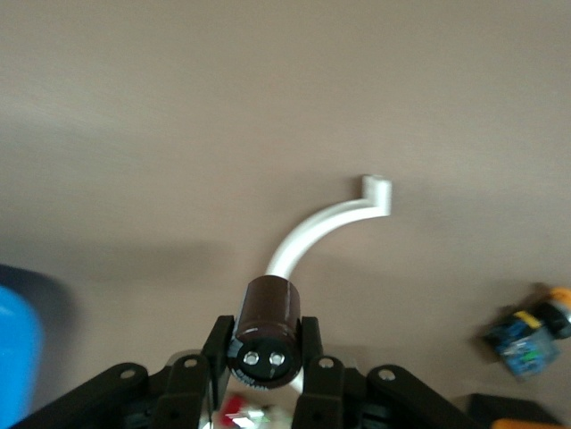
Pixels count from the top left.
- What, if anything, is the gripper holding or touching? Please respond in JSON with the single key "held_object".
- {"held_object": "dark brown cylinder with two metallic spots on its end"}
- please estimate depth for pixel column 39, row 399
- Approx. 25.1 cm.
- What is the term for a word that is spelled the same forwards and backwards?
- A palindrome
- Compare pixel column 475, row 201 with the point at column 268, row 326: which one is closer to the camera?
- The point at column 268, row 326.
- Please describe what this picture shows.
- A black two-fingered gripper is positioned at a dark brown cylindrical object on a plain greyish-beige surface, with a curved white piece beyond it and several colourful items near the edges.
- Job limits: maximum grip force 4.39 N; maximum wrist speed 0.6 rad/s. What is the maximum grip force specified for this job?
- The maximum grip force is 4.39 N.
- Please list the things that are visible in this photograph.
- Black gripper, dark brown cylinder, curved white piece, blue object, small multicoloured items
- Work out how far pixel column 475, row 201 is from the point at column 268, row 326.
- Approx. 21.3 cm.
